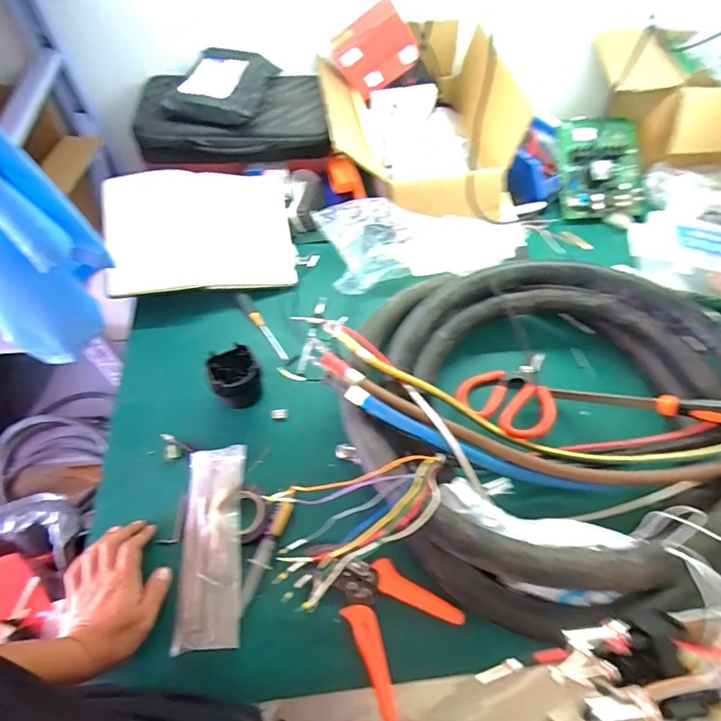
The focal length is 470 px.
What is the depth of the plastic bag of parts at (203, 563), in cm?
55.3
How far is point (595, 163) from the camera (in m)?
0.84
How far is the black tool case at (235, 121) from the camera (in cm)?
80.9
